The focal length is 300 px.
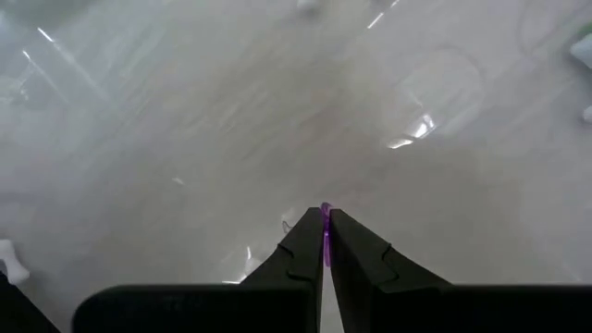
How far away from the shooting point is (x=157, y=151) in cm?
14.5

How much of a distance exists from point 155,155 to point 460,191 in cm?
14.1

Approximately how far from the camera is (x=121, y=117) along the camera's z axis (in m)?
0.14

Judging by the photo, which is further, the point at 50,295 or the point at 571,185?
the point at 50,295

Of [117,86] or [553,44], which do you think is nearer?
[553,44]

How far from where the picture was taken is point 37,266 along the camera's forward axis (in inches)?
6.44

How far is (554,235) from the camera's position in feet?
0.41

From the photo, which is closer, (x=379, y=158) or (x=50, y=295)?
(x=379, y=158)

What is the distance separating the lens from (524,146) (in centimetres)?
12.3

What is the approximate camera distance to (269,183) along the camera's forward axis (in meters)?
0.14

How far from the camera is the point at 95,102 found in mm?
146

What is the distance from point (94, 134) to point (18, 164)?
49 mm

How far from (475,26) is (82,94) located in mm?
181

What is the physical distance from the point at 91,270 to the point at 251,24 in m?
0.15

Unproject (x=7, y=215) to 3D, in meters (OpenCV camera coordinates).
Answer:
(-0.158, 0.025, 0.161)

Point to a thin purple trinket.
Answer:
[326, 244]

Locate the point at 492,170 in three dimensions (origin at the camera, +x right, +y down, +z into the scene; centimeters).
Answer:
(8.2, 0.1, 12.6)

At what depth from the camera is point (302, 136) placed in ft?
0.44
